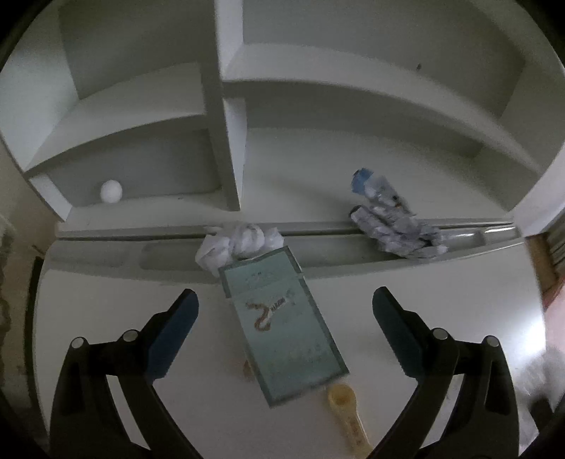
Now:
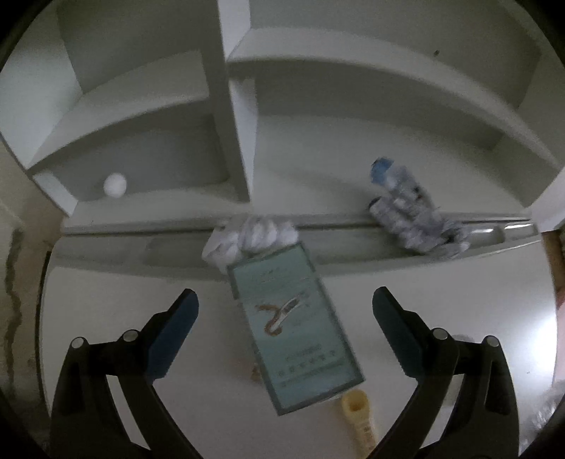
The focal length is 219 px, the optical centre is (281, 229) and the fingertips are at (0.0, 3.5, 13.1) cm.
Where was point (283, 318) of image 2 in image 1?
[271, 315]
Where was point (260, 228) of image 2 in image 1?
[249, 234]
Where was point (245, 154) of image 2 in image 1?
[236, 166]
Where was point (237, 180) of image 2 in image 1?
[228, 189]
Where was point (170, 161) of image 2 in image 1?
[166, 169]
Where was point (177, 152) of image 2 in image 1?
[172, 161]
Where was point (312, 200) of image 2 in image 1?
[297, 207]
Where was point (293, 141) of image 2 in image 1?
[280, 152]
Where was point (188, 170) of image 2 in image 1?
[182, 178]
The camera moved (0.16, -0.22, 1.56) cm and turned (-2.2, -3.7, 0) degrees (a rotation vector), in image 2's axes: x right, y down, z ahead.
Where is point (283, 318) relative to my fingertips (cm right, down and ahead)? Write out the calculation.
In image 1: (271, 315)
Lens distortion: small
Without the rotation = (271, 315) rotated by (2.2, 3.7, 0) degrees = (285, 305)
Parallax in y = 305 - 318 = -13 px
Pixels from centre = 305 - 229 = 76 px
Depth = (focal length × move down - pixels from centre × move ahead) / parallax = (219 × (-0.22) - 76 × 1.56) / (-13) = (-48.18 - 118.56) / (-13) = -166.74 / (-13) = 12.8 cm
Right of the camera ≈ 0.1 cm
Down from the camera ≈ 5.5 cm
From the fingertips = (right, down, depth) - fingertips = (0.1, 5.5, 12.8) - (0.0, 3.5, 13.1) = (0.1, 2.0, -0.3) cm
Between the fingers? no
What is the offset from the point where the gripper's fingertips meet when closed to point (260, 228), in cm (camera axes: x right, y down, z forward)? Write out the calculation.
In image 1: (249, 234)
Lens distortion: small
Without the rotation = (249, 234) rotated by (2.2, 3.7, 0) degrees = (263, 226)
Parallax in x = 263 - 260 = 3 px, too small to triangulate
Depth ≈ 17.0 cm
Right of the camera = (x - centre x) × depth / focal length = (260 - 281) × 17.0 / 219 = -1.6 cm
Down from the camera = (y - centre y) × depth / focal length = (228 - 229) × 17.0 / 219 = -0.1 cm
From the fingertips = (right, down, depth) - fingertips = (-1.6, -0.1, 17.0) - (0.0, 3.5, 13.1) = (-1.6, -3.6, 3.9) cm
Between the fingers? no
